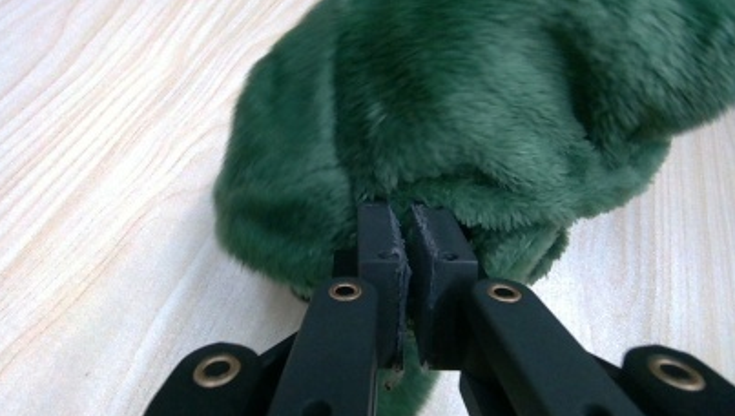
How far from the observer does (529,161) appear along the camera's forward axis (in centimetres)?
8.4

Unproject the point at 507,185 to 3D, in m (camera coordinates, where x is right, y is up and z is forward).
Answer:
(0.030, 0.005, 0.085)

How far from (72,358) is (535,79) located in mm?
160

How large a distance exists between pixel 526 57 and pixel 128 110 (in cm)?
17.8

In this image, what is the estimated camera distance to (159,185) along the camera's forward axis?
16.5 cm

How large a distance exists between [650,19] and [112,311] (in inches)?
6.97

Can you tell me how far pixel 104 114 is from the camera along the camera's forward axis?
182 mm

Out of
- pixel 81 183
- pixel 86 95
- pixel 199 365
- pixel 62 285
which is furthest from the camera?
pixel 86 95

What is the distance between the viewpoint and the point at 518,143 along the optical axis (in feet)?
0.27

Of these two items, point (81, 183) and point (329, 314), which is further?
point (81, 183)

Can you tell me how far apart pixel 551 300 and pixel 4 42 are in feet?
0.94

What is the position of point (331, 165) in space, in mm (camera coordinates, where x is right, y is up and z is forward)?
(-9, 10, 93)

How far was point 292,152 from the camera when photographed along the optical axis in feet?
0.32

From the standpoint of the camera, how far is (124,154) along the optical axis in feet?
0.56

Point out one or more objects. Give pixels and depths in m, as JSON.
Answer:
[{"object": "fur", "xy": [489, 103], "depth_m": 0.091}]

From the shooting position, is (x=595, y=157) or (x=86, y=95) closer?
(x=595, y=157)

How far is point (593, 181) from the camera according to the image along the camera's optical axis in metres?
0.09

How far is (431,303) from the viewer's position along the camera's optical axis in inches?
3.05
